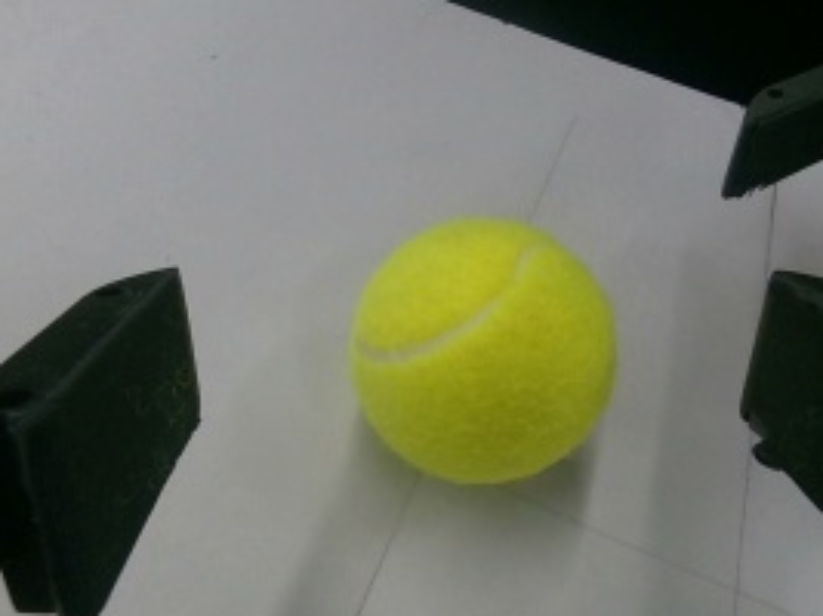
How wide must the gripper open to fit around the ball seen at <485, 349>? Tell me briefly.

Around 6.2 centimeters across.

